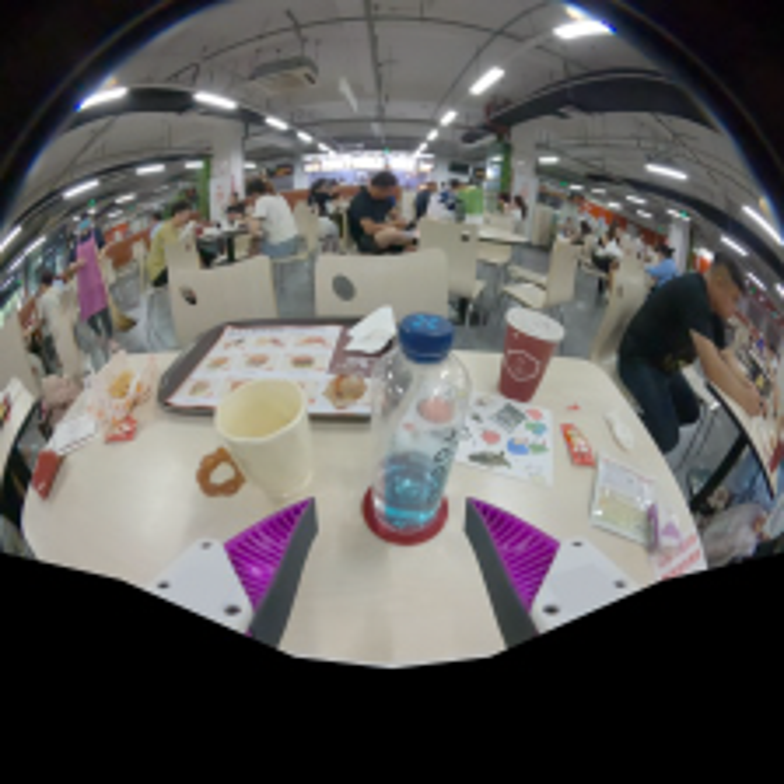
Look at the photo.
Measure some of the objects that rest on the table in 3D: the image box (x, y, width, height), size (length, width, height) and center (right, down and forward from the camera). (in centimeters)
1. cream cup: [214, 378, 98, 122]; [9.0, 8.9, 10.3]; [-12.6, 5.4, 30.0] cm

